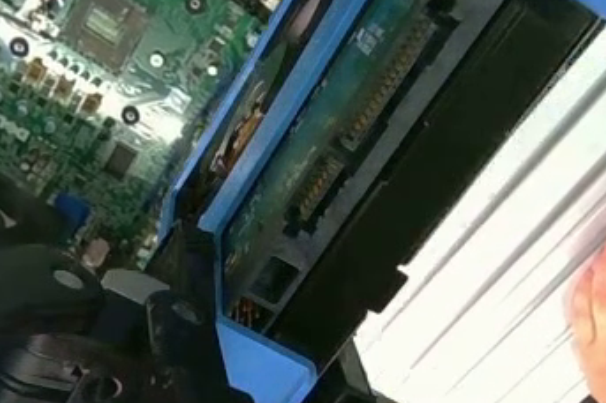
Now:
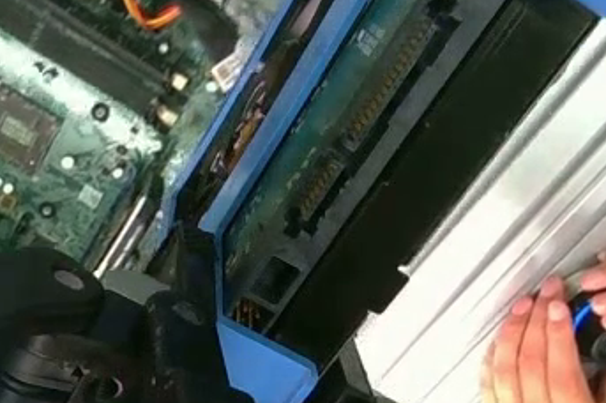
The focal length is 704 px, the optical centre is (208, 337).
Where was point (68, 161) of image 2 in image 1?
[156, 60]
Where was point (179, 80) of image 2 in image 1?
out of view
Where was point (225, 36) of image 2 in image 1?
out of view
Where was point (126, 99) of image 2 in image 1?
out of view
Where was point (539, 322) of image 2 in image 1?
out of view
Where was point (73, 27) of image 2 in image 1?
out of view
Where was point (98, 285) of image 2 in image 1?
on the gripper
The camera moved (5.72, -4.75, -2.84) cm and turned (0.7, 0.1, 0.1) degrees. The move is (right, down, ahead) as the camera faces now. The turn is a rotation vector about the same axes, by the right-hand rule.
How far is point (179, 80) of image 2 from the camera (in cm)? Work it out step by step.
In image 1: out of view, so can't triangulate
Estimated depth: about 39.5 cm
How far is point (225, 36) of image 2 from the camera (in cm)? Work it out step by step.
In image 1: out of view, so can't triangulate
Estimated depth: about 34.2 cm
